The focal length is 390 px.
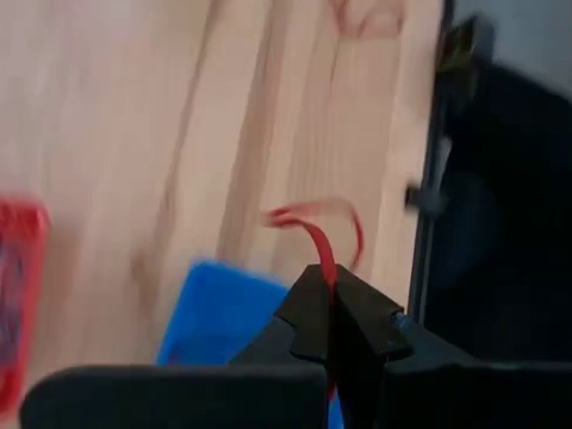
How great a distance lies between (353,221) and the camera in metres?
0.346

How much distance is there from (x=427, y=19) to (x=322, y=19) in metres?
0.134

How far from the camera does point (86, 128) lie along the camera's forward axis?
0.881ft

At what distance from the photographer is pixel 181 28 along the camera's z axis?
0.306 metres

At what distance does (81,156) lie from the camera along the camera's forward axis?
26.5 centimetres

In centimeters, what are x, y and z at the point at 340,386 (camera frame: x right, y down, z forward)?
(1.2, 3.7, 8.3)

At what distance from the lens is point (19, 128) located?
0.252 metres

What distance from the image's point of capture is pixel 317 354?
0.196ft

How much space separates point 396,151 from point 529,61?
71.75 inches

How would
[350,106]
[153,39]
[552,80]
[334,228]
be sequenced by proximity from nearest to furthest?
[153,39] < [334,228] < [350,106] < [552,80]

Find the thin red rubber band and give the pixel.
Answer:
(317, 243)

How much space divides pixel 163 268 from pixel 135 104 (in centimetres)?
12.3

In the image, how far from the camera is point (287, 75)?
339mm

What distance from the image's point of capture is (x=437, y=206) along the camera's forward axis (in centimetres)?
37.7

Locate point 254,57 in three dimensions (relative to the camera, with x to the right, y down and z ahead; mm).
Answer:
(-27, -133, 328)

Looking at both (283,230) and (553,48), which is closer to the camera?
(283,230)

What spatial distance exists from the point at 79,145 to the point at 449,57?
0.351 metres

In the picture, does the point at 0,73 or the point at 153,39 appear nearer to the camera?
the point at 0,73
